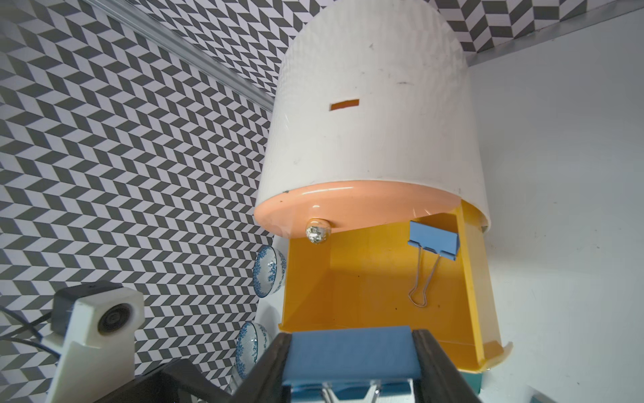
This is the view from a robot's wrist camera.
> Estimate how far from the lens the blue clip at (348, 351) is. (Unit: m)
0.076
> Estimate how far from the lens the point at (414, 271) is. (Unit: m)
0.237
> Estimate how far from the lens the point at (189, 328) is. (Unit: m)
0.603
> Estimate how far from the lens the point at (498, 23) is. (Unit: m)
0.308
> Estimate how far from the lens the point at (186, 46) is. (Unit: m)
0.514
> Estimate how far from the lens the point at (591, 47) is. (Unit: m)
0.260
